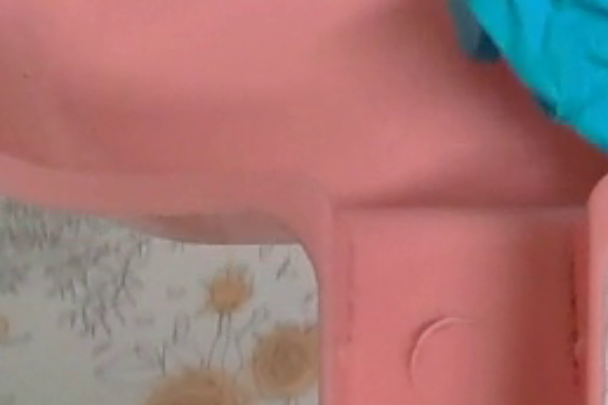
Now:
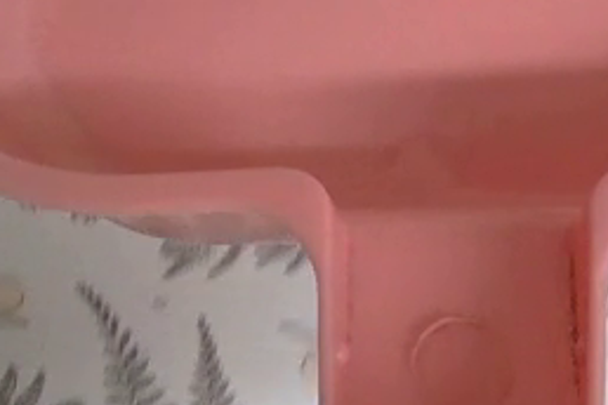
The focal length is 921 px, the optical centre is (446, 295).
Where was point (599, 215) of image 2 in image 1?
moved
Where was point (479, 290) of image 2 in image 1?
moved
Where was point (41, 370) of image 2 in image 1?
out of view
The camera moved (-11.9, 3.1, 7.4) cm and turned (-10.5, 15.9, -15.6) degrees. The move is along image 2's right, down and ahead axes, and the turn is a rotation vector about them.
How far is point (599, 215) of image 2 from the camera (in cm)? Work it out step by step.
Match in image 1: it moved, so can't triangulate
Estimated depth ≈ 8.1 cm
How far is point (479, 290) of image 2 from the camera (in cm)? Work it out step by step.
Match in image 1: it moved, so can't triangulate
Estimated depth ≈ 8.3 cm
